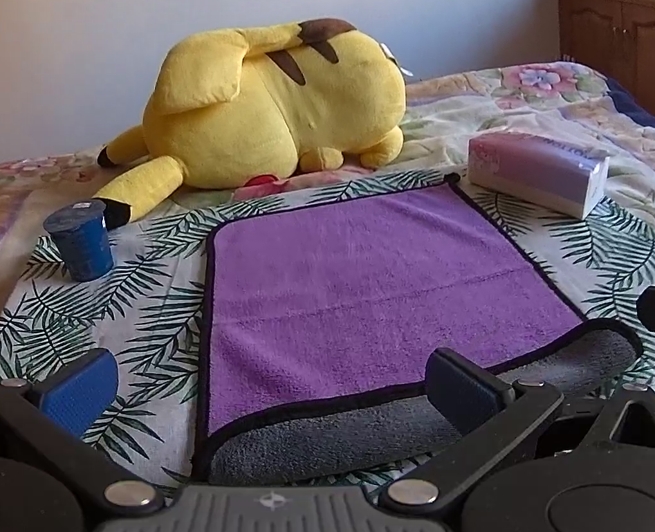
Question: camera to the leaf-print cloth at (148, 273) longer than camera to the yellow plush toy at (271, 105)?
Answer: Nope

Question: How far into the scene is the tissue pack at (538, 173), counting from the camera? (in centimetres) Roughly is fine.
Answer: 47

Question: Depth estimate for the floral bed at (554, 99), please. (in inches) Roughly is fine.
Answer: 34

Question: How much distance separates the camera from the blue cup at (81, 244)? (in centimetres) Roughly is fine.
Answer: 41

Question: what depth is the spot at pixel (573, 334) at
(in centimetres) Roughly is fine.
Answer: 29

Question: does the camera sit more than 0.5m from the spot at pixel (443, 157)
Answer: Yep

